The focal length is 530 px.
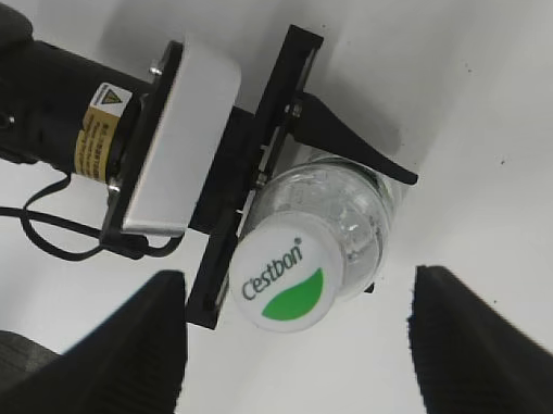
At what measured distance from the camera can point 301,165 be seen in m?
0.21

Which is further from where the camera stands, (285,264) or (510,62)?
(510,62)

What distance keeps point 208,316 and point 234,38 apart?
0.16m

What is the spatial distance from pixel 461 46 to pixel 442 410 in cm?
24.0

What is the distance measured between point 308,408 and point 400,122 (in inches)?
7.59

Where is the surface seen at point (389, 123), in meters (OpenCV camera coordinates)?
(0.066, -0.049, 0.307)

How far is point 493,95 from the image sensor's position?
0.29m

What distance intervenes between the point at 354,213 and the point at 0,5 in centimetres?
21.2

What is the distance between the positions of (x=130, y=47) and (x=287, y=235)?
0.792ft

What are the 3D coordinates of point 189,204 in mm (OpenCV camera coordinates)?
(-31, -1, 193)

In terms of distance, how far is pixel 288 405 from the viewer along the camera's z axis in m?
0.35

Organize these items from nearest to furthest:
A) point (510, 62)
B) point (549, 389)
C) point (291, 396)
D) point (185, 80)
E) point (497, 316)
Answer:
point (549, 389) → point (497, 316) → point (185, 80) → point (510, 62) → point (291, 396)

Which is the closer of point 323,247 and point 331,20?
point 323,247

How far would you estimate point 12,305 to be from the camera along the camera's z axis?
0.39 m

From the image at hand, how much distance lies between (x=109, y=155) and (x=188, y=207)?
80 millimetres

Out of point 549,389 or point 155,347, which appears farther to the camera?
point 155,347

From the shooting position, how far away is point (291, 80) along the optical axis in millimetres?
263

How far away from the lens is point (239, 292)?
0.15 meters

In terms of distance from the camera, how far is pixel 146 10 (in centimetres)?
33.3

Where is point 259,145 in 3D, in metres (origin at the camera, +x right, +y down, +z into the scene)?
(-0.008, -0.029, 0.252)

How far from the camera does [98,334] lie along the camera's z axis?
3.61 inches

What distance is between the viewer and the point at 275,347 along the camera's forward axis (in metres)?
0.35

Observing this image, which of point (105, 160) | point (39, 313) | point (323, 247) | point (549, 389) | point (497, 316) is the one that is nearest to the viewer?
point (549, 389)
